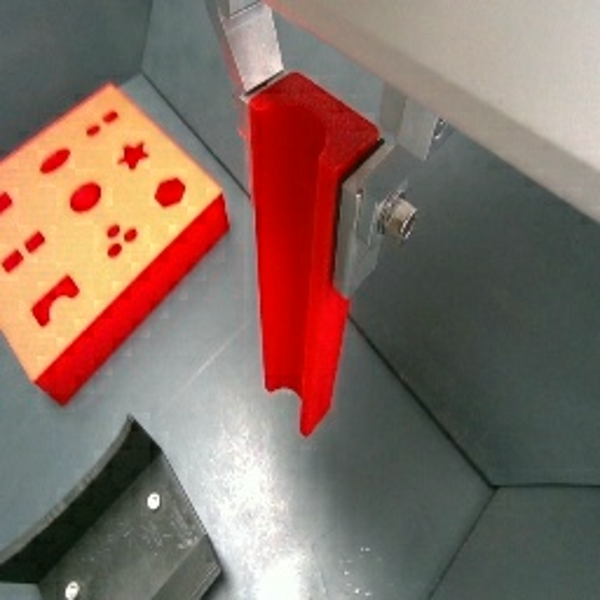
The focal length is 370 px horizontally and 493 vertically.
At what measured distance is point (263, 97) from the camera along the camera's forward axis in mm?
133

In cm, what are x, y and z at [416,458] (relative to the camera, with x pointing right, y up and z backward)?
(11.3, -10.9, -33.4)

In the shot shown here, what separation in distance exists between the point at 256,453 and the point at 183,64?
1.361 ft

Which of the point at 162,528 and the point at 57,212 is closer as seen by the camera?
the point at 162,528

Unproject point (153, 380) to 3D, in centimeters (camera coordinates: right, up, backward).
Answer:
(-14.2, -6.2, -37.0)

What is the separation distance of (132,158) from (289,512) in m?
0.348

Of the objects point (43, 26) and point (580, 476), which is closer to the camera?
point (580, 476)

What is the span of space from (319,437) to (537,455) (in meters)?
0.180

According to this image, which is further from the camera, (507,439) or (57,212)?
(57,212)

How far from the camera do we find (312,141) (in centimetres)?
13.3

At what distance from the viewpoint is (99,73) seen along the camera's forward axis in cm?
53.8

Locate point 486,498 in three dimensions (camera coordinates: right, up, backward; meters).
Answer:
(0.170, -0.131, -0.319)

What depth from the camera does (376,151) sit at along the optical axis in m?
0.115

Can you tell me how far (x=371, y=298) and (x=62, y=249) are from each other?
1.055ft

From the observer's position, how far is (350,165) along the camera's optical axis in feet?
0.371

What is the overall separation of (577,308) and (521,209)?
0.226ft

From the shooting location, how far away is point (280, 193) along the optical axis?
0.500 feet

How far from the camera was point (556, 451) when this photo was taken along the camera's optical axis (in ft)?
0.938

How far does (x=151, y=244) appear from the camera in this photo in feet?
1.235

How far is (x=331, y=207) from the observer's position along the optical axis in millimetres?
119

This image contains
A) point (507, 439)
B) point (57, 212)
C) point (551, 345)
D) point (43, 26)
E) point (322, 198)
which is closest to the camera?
point (322, 198)

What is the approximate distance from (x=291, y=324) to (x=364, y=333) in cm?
19.4

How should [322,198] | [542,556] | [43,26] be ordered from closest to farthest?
1. [322,198]
2. [542,556]
3. [43,26]
